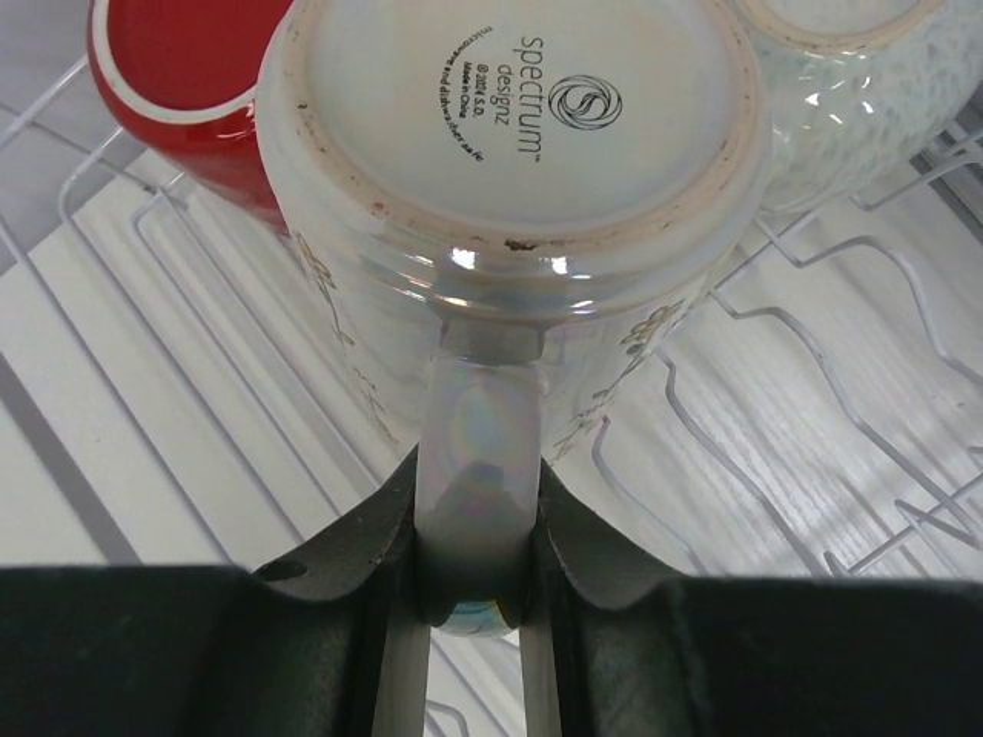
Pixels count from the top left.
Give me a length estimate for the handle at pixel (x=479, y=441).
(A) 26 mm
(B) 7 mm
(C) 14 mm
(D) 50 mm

(D)

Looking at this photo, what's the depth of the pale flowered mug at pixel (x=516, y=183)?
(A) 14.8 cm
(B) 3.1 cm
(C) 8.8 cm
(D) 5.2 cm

(C)

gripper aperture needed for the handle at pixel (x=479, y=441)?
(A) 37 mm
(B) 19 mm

(B)

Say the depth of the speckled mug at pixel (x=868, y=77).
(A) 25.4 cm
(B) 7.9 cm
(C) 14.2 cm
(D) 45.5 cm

(C)

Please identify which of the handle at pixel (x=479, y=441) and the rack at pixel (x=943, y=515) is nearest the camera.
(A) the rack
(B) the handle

(B)

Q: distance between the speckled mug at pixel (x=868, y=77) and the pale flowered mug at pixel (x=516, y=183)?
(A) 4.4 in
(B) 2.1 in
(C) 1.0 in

(A)

